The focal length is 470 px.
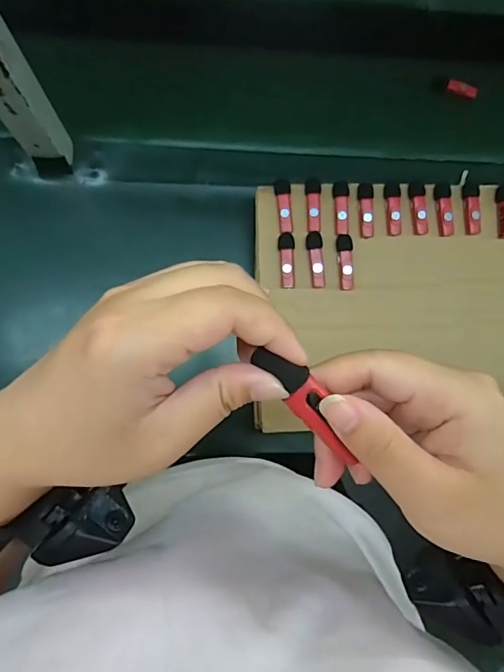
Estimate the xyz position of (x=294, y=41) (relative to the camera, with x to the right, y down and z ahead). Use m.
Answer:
(0.071, -0.490, 0.780)

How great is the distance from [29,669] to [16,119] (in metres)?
0.494

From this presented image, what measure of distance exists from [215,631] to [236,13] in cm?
83.3

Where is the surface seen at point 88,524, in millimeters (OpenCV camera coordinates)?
(-82, 94, 233)

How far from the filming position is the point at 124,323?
156mm

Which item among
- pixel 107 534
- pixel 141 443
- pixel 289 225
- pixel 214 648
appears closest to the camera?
pixel 141 443

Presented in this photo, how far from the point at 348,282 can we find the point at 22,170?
1.438 ft

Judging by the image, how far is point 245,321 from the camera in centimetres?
16.7

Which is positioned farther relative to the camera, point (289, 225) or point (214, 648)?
point (289, 225)

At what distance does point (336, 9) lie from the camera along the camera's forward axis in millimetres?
745

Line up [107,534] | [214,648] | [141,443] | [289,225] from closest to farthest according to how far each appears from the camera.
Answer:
[141,443] → [214,648] → [107,534] → [289,225]

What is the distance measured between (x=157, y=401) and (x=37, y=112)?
444 mm

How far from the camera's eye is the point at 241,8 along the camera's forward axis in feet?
2.412

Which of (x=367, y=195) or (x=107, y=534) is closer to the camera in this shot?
(x=107, y=534)

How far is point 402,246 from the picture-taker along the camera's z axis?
0.574 m

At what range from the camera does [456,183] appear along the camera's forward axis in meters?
0.587

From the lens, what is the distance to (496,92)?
0.682 metres

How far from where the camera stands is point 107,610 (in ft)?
0.653

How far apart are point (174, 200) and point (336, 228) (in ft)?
0.747

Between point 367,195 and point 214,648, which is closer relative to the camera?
point 214,648

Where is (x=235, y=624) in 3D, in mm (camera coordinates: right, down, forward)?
(-7, 128, 207)

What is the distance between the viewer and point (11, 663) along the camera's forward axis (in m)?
0.177
